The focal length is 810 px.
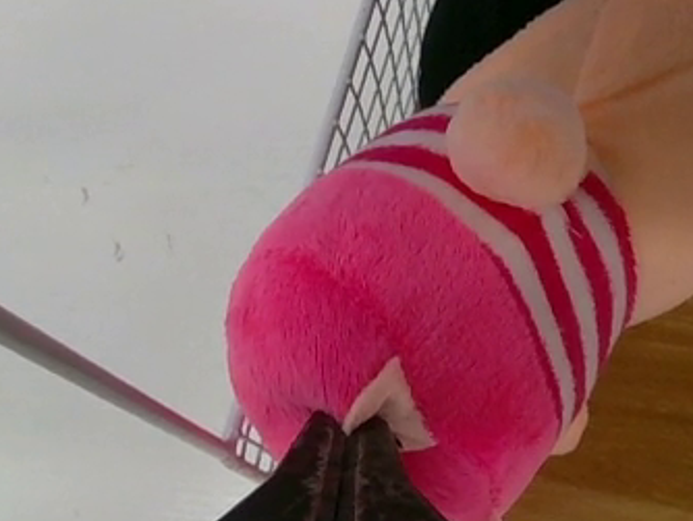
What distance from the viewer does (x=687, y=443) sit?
0.720 feet

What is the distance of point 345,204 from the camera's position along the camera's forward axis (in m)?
0.14

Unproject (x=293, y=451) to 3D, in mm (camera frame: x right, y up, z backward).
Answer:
(-8, -27, -115)

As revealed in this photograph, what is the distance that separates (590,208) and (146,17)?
237 millimetres

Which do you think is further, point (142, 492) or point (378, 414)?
point (142, 492)

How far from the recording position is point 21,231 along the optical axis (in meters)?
0.30

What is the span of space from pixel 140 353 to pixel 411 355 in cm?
16.7

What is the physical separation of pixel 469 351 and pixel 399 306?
0.046 ft

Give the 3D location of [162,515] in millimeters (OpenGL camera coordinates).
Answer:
(-58, -81, -253)

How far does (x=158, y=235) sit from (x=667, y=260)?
0.18 metres

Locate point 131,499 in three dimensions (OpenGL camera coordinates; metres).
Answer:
(-0.069, -0.077, -0.257)

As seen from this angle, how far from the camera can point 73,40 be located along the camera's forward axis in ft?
1.10

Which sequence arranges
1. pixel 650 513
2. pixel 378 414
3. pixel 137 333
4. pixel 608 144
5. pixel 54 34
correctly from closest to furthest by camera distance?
pixel 378 414
pixel 608 144
pixel 650 513
pixel 137 333
pixel 54 34

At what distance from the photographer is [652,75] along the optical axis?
160mm

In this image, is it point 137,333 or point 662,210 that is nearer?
point 662,210

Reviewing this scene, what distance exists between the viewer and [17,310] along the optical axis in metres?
0.29

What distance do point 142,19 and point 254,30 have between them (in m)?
0.05

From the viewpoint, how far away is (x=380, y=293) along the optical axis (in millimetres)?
132

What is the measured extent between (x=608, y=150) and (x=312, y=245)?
6.4cm

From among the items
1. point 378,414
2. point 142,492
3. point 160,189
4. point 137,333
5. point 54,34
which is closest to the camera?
point 378,414

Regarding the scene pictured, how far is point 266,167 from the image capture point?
29.6 cm

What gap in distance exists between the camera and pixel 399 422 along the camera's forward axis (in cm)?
13.0
